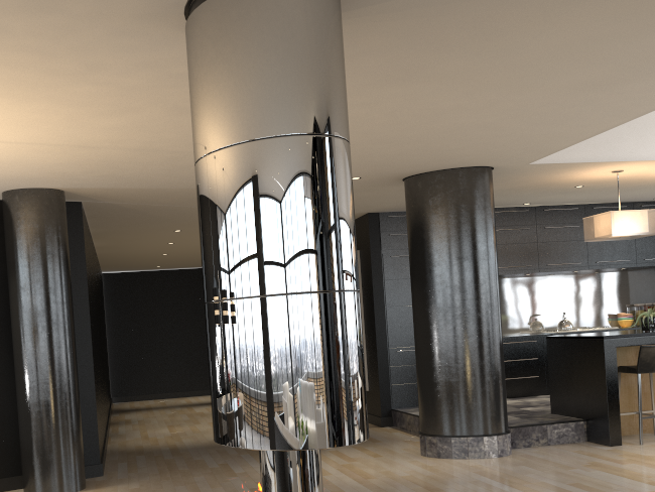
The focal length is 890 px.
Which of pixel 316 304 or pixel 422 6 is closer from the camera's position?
pixel 316 304

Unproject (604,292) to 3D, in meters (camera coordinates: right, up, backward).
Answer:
(3.95, -0.68, -12.79)

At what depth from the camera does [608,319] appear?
12.8 metres

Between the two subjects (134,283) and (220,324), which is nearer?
(220,324)

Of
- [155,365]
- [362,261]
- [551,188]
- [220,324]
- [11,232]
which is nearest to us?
[220,324]

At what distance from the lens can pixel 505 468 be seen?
7.64 m

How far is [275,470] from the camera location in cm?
358

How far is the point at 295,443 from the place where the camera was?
10.8ft

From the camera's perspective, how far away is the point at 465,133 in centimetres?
692

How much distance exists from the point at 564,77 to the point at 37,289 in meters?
4.83

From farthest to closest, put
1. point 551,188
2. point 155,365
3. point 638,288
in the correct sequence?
point 155,365 → point 638,288 → point 551,188

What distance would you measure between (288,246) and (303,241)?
0.06m

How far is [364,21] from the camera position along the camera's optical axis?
13.9ft

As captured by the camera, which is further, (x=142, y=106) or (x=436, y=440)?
(x=436, y=440)

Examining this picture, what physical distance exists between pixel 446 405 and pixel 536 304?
4.58m

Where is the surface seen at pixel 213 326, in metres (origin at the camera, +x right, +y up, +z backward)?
(-0.47, -0.33, -3.64)

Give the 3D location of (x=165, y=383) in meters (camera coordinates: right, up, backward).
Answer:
(-3.43, -2.91, -18.62)

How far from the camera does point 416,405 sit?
1130 cm

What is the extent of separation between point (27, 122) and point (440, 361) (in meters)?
4.49

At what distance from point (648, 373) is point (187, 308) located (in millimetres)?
11519

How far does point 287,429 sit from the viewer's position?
3.32 m

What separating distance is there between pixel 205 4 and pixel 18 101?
1952mm

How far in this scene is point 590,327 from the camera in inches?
500
